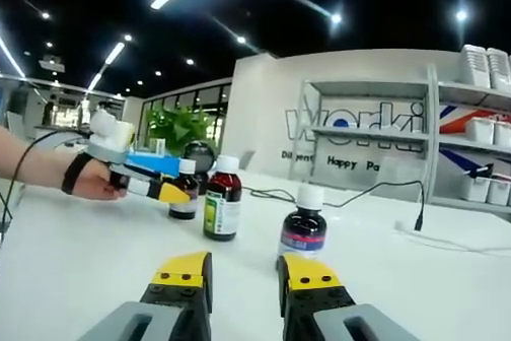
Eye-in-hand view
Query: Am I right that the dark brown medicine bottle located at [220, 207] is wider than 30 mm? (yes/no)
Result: yes
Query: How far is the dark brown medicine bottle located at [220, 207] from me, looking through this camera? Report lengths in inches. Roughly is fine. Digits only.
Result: 11
